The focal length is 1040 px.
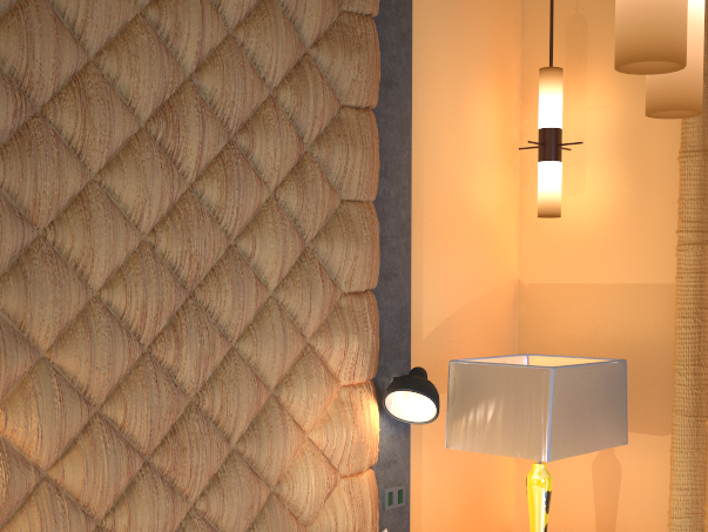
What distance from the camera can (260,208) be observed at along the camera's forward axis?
3.08 m

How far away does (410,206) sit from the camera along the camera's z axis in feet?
11.7

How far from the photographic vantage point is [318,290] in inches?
126

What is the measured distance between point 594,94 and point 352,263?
4.08 ft

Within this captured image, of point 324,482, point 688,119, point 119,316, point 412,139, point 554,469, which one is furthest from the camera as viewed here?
point 554,469

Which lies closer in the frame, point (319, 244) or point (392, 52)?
point (319, 244)

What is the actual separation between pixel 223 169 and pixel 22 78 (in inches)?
23.8

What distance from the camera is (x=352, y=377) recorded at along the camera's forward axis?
3317 mm

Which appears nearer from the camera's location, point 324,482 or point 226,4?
point 226,4

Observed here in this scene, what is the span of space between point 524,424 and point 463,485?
0.71 meters

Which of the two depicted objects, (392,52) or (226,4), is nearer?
(226,4)

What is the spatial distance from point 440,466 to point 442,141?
3.87 ft

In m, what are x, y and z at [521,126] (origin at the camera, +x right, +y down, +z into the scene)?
(0.66, -0.55, 4.11)

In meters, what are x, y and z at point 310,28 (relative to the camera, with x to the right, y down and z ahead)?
(-0.13, -0.71, 3.20)

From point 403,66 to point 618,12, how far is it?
7.56ft

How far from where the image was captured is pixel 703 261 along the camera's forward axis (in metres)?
3.40

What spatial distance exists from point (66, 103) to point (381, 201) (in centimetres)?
117

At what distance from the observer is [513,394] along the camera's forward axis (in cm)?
328

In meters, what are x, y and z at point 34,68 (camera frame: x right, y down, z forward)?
(-0.75, -0.46, 2.55)

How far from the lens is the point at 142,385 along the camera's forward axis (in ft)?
9.00

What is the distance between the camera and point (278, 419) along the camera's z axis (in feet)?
10.1

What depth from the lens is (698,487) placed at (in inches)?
133

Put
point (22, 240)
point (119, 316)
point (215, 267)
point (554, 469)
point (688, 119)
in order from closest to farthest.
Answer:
point (22, 240) → point (119, 316) → point (215, 267) → point (688, 119) → point (554, 469)
